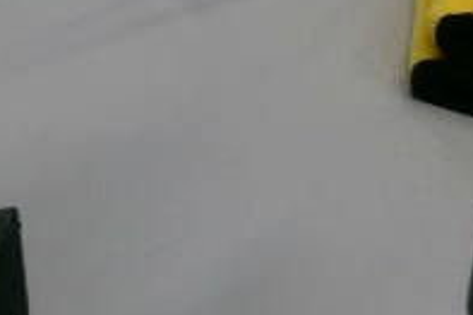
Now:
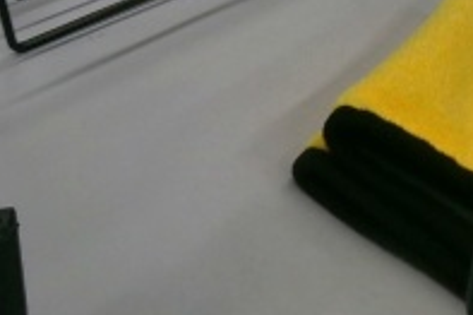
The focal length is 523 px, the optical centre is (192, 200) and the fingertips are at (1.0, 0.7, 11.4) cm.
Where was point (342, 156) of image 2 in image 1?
[458, 56]
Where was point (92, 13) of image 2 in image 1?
out of view
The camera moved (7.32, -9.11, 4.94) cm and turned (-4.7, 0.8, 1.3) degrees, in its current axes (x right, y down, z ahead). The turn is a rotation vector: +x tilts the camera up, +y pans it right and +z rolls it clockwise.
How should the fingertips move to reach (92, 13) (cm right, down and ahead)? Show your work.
Match in image 1: out of view, so can't triangulate
Depth by eye ≈ 24.1 cm
Right of the camera = (x − centre x) × depth / focal length = (92 − 192) × 24.1 / 523 = -4.6 cm
Down from the camera = (y − centre y) × depth / focal length = (13 − 200) × 24.1 / 523 = -8.6 cm
From the fingertips = (right, down, depth) − fingertips = (-4.6, -8.6, 24.1) − (1.0, 0.7, 11.4) = (-5.6, -9.3, 12.7) cm
Is that point where the fingertips would close? no
